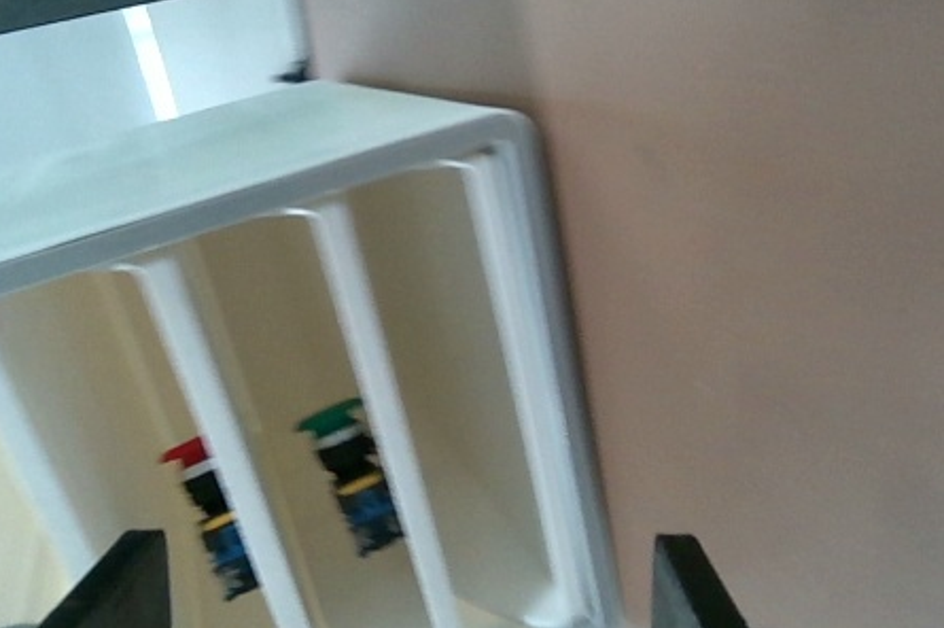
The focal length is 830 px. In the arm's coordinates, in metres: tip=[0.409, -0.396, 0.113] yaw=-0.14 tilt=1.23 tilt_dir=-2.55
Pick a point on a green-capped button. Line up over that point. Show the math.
Green-capped button: pixel (353, 469)
Going straight down, the gripper lands at: (866, 362)
Gap right in the picture ≈ -0.165 m
Gap up in the picture ≈ -0.214 m
Picture right, in the arm's axes = (cos(yaw), sin(yaw)) = (cos(-0.14), sin(-0.14)) = (0.990, -0.140)
Picture up, in the arm's axes = (-sin(yaw), cos(yaw)) = (0.140, 0.990)
Move = gap right * picture right + gap up * picture up = -0.165 * (0.990, -0.140) + (-0.214) * (0.140, 0.990) = (-0.193, -0.189) m
Goal = tip + move = (0.409, -0.396) + (-0.193, -0.189) = (0.216, -0.585) m
Length of the move = sqrt((-0.193)^2 + (-0.189)^2) = 0.270 m
Lined up before moving (within 0.02 m)? 0.270 >= 0.02, so no
